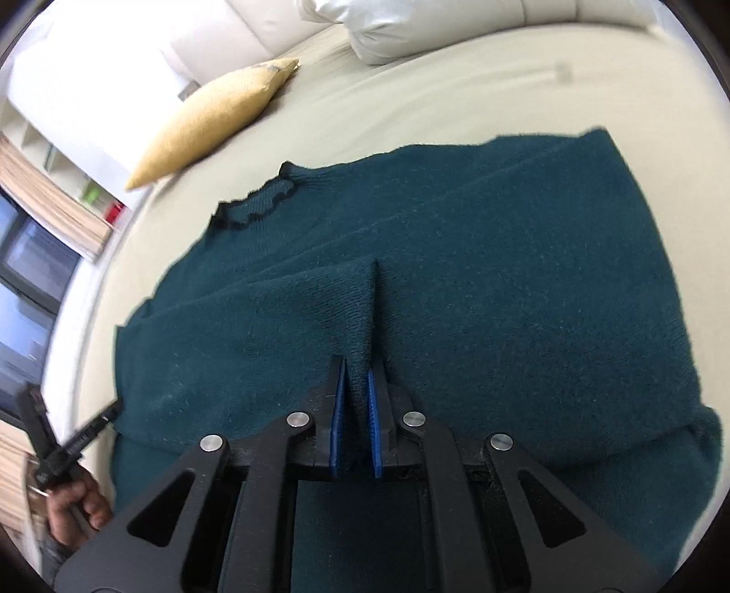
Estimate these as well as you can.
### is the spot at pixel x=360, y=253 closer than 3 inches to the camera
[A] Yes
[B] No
[B]

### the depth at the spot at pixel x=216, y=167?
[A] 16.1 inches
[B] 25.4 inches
[A]

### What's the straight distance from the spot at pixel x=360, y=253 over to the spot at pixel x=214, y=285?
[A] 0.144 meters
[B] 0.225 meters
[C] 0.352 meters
[A]

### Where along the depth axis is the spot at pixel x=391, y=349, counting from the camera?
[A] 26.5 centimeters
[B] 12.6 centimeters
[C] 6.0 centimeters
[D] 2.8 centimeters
[B]

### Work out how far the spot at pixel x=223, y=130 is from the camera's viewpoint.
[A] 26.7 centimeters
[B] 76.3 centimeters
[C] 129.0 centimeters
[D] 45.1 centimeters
[D]

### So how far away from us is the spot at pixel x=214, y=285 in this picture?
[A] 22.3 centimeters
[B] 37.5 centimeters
[A]

